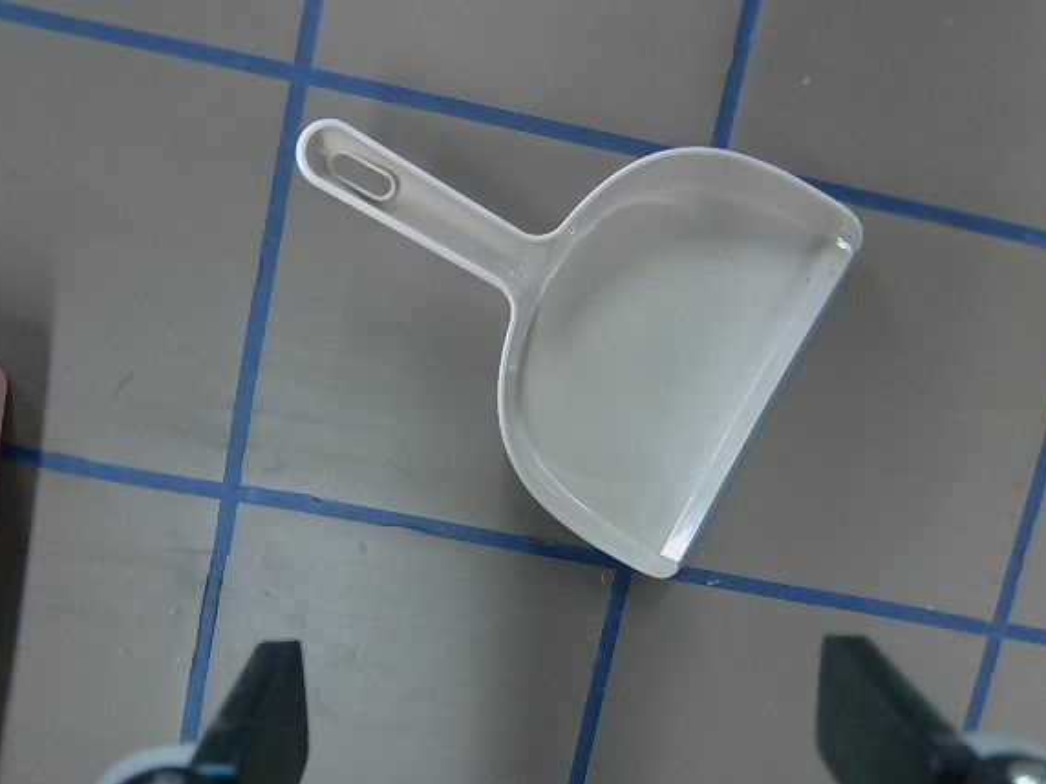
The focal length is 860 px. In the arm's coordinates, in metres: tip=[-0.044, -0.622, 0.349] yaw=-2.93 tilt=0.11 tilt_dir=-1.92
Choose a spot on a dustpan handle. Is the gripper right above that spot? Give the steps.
Dustpan handle: at (344, 163)
Where the gripper would land: (500, 437)
Offset right in the picture ≈ -0.082 m
Offset up in the picture ≈ 0.153 m
Picture right, in the arm's axes = (cos(yaw), sin(yaw)) = (cos(-2.93), sin(-2.93)) = (-0.978, -0.210)
Picture up, in the arm's axes = (-sin(yaw), cos(yaw)) = (0.210, -0.978)
Move = offset right × picture right + offset up × picture up = -0.082 × (-0.978, -0.210) + 0.153 × (0.210, -0.978) = (0.112, -0.132) m
Target = tip + move = (-0.044, -0.622) + (0.112, -0.132) = (0.068, -0.754) m
Distance to move = √(0.112² + (-0.132)²) = 0.173 m
Lined up (within 0.02 m)? 0.173 ≥ 0.02, so no
